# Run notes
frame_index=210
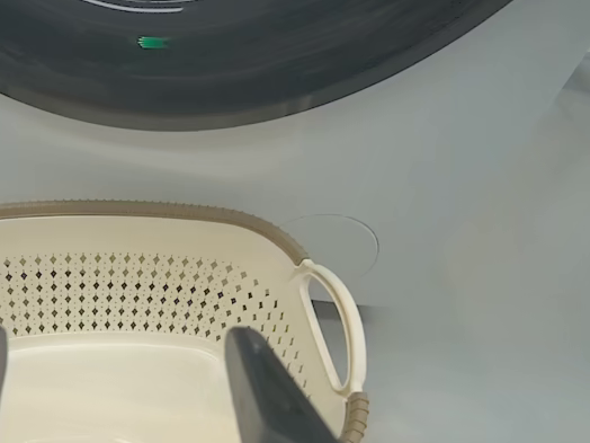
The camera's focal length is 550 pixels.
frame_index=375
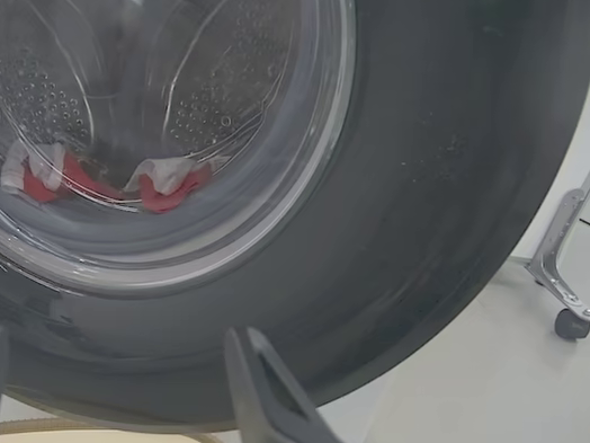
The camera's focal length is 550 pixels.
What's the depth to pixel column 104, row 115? 46.0 centimeters
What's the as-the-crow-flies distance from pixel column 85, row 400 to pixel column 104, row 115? 24.1 centimeters
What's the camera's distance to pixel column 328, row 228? 41.1 centimeters
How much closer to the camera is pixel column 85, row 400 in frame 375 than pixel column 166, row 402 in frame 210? 9.4 centimeters
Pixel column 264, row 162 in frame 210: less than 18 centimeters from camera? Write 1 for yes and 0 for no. 0
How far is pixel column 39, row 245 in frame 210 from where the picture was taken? 39.8 centimeters
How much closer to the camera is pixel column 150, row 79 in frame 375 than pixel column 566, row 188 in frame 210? 47.5 centimeters
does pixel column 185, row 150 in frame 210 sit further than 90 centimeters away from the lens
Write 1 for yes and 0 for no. 0
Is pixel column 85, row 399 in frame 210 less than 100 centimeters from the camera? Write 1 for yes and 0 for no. 1
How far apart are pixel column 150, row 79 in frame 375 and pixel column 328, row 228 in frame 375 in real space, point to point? 18.6 centimeters
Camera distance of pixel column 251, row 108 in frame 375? 44.5 centimeters
